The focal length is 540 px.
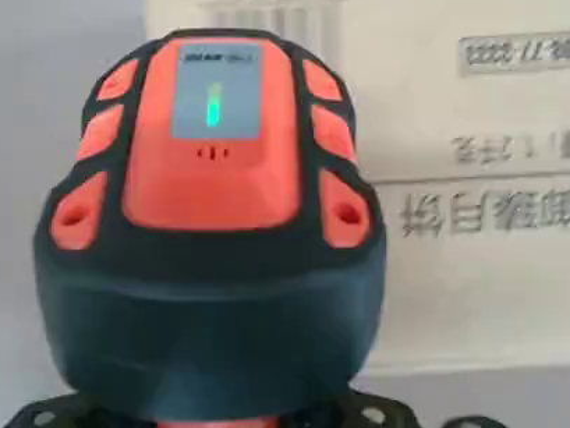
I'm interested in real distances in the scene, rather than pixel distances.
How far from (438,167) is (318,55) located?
7.1 centimetres

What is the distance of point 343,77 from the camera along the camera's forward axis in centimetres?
22.4

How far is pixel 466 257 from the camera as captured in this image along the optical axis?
247 mm

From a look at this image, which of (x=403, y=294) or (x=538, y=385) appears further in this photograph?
(x=538, y=385)

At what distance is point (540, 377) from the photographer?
53.8 centimetres

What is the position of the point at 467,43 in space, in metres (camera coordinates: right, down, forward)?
(0.076, -0.071, 0.222)

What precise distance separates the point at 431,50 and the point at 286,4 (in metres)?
0.063

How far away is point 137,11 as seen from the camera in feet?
1.418

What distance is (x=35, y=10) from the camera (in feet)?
1.412

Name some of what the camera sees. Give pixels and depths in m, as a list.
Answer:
- box [507,187]: 0.238 m
- printed barcode [273,10]: 0.217 m

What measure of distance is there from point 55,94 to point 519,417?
53.2cm

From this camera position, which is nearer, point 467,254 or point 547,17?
point 547,17

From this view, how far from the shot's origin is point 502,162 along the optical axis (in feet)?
0.772

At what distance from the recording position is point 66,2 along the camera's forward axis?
1.407 feet

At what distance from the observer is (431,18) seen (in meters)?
0.219

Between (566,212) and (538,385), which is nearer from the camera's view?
(566,212)

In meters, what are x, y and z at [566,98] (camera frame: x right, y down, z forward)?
(0.118, -0.049, 0.228)

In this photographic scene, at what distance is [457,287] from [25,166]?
38.4 cm
